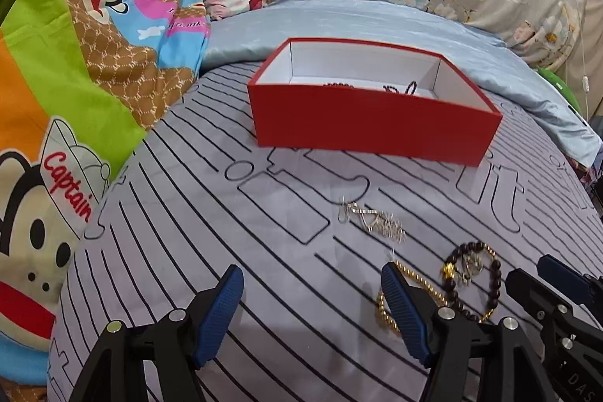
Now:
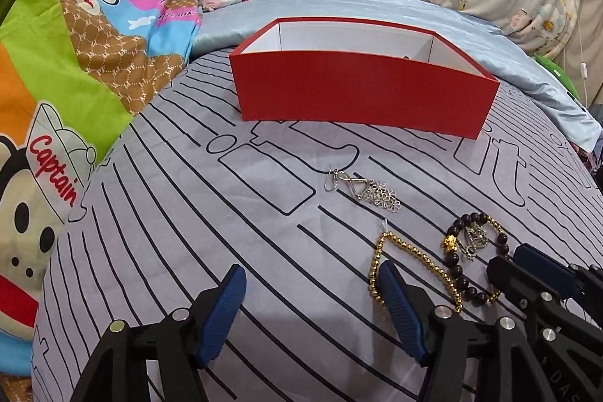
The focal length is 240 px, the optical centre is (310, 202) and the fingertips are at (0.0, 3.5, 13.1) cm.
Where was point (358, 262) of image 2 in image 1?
[368, 288]
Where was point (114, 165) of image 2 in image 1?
[131, 185]
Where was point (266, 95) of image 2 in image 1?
[282, 125]
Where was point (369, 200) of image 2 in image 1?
[378, 231]
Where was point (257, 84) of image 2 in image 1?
[273, 114]
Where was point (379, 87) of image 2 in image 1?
[389, 122]
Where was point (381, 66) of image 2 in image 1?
[391, 103]
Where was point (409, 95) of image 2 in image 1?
[416, 129]
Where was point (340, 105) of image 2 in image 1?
[351, 137]
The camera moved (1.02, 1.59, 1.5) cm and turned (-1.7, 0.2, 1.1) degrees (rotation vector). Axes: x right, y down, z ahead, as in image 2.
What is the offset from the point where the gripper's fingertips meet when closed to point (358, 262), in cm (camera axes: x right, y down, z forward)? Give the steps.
Match in image 1: (368, 288)
Lens distortion: too large to triangulate
Depth by eye ≈ 12.5 cm
Right of the camera = (x − centre x) × depth ÷ focal length = (358 − 310) × 12.5 ÷ 240 = 2.5 cm
Down from the camera = (y − centre y) × depth ÷ focal length = (262 − 202) × 12.5 ÷ 240 = 3.1 cm
Offset = (right, down, depth) − fingertips = (2.5, 3.1, 12.5) − (0.0, 3.5, 13.1) = (2.5, -0.4, -0.6) cm
Between the fingers? maybe
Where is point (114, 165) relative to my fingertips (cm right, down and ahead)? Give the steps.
Match in image 1: (131, 185)
Lens distortion: too large to triangulate
Depth by eye ≈ 17.3 cm
Right of the camera ≈ -19.0 cm
Down from the camera ≈ -3.5 cm
Offset = (right, down, depth) − fingertips = (-19.0, -3.5, 17.3) − (0.0, 3.5, 13.1) = (-19.0, -7.0, 4.2) cm
Between the fingers? no
